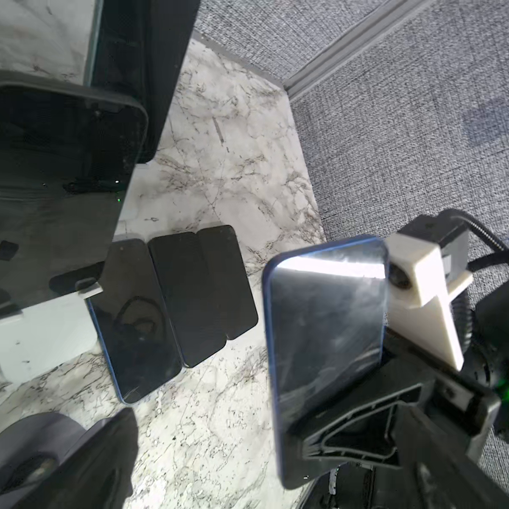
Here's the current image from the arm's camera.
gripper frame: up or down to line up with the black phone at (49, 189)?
up
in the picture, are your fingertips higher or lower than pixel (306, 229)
lower
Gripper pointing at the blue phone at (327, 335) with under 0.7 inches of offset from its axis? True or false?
false
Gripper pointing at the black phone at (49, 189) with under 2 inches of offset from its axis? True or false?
false
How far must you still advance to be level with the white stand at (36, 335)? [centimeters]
approx. 11.7 centimeters
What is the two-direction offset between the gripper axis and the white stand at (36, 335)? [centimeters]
left 18.0 centimeters, then down 6.2 centimeters
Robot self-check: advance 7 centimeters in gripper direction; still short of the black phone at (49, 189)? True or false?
true
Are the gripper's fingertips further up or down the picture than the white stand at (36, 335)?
down
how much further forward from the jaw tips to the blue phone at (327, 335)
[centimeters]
approx. 5.1 centimeters
